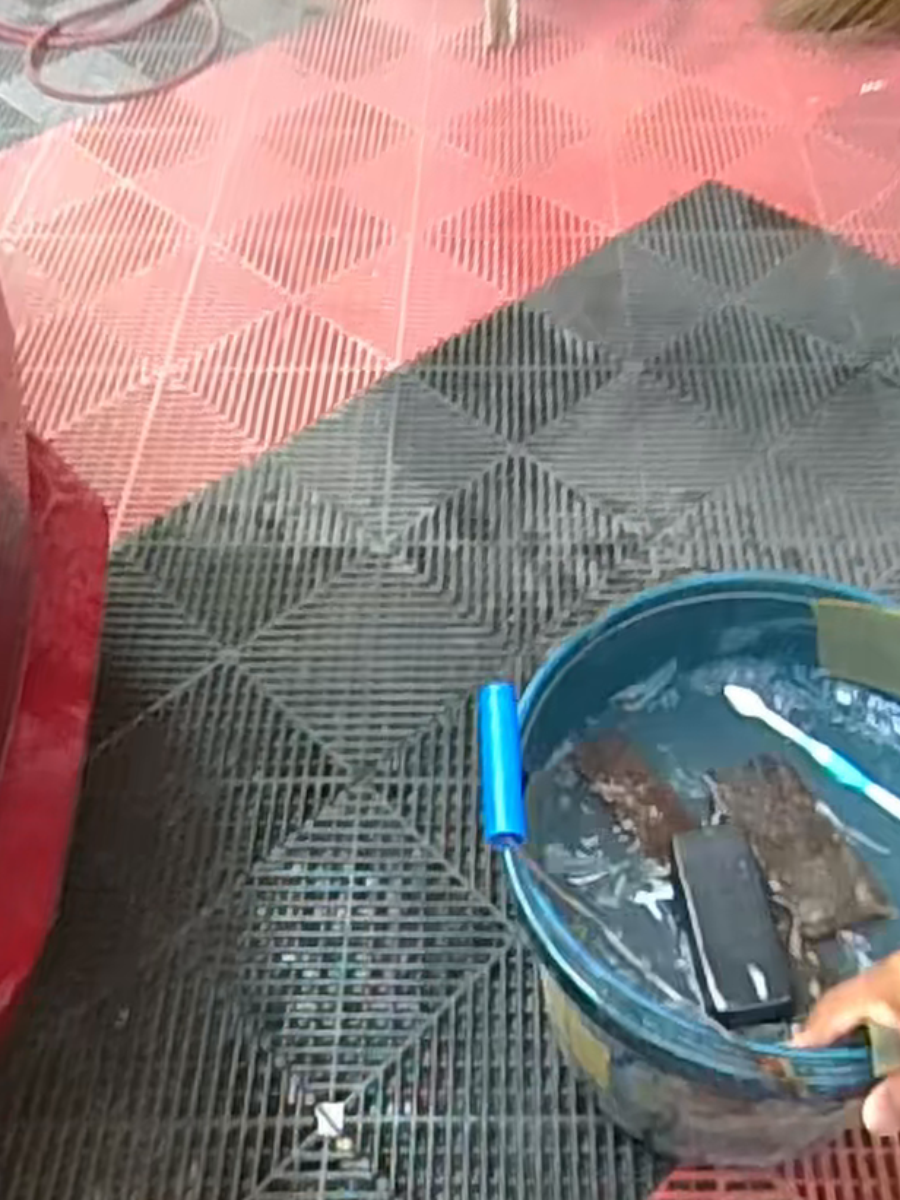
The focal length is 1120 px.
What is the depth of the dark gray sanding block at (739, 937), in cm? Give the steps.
Endpoints: (710, 825), (756, 1025)
Actual size ≈ 11.3 cm
Apparent size = √((756 - 710)² + (1025 - 825)²) = 205 px
Distance from the camera = focal length · actual size / apparent size = 1120 · 11.3 / 205 = 61.7 cm
